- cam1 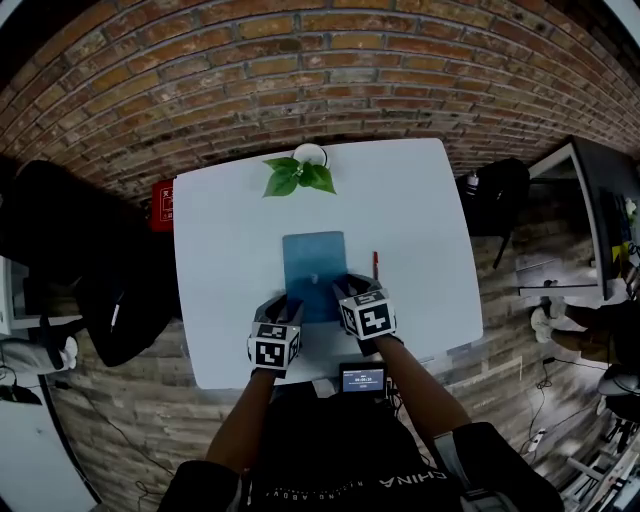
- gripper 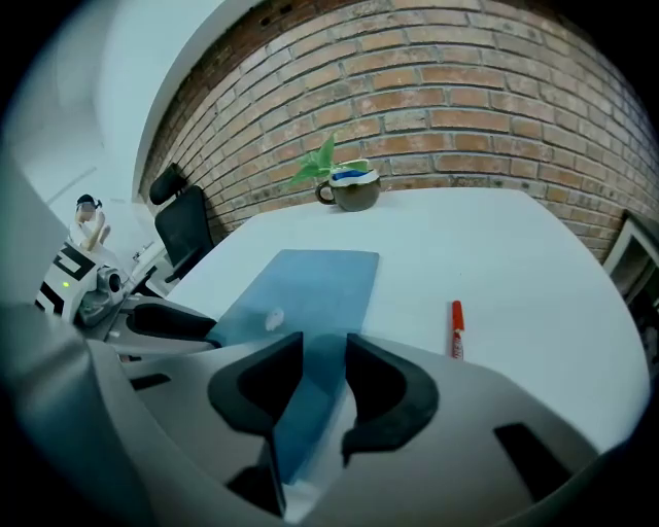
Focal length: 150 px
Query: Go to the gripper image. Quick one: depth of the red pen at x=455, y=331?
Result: about 0.090 m
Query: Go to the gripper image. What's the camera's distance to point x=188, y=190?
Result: about 0.691 m
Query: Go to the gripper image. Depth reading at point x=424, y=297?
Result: about 0.126 m
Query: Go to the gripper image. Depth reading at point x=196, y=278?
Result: about 0.283 m
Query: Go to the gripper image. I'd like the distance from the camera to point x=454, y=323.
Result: about 0.095 m
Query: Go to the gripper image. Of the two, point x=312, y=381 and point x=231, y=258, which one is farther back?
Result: point x=231, y=258
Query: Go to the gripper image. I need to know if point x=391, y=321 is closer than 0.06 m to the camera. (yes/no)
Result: no
